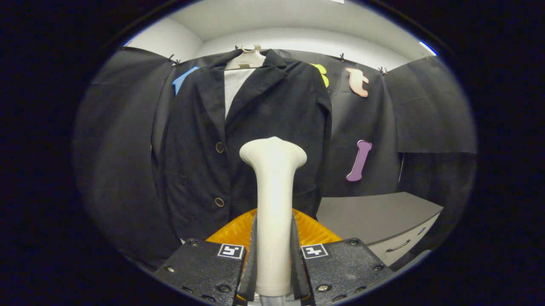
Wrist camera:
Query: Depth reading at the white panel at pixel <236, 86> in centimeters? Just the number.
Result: 26.8
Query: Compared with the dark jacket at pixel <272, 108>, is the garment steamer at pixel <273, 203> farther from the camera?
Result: No
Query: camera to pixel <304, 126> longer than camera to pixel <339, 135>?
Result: No
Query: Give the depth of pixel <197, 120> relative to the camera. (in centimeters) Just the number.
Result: 25.1
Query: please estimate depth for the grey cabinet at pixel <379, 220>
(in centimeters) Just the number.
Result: 23.8
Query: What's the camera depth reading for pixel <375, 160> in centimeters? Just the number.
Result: 74.6
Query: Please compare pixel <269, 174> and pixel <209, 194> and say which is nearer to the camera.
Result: pixel <269, 174>
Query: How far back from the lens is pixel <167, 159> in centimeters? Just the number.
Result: 24.0
